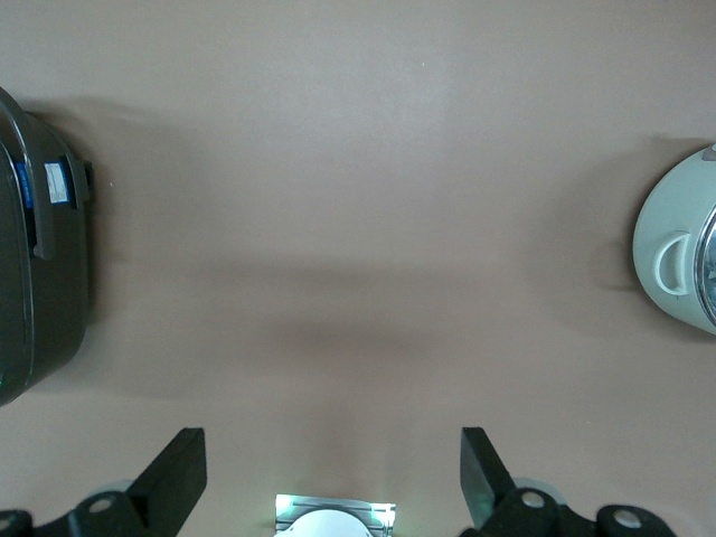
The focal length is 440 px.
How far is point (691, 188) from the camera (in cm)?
49.8
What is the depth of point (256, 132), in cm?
56.3
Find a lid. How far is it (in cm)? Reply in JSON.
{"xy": [16, 330], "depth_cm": 45.2}
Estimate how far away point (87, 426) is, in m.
0.664
